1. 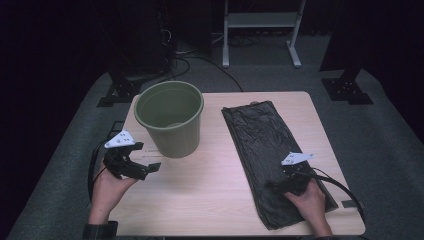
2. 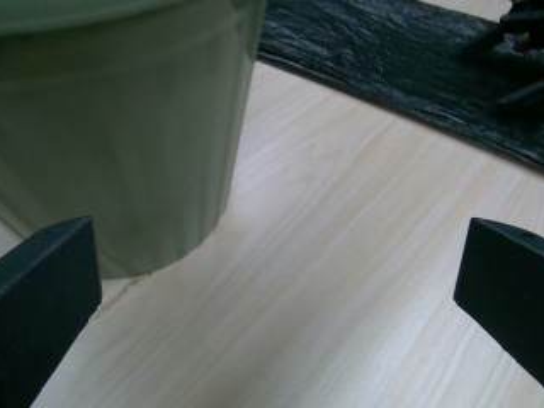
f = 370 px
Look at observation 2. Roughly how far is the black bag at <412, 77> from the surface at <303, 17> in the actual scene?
Approx. 15.0cm.
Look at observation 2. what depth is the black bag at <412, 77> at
Approx. 40.1cm.
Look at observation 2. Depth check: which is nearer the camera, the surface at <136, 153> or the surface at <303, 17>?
The surface at <136, 153>.
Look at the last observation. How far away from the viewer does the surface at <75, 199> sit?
Approx. 15.7cm.
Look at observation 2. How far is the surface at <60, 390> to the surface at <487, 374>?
Approx. 25.6cm.
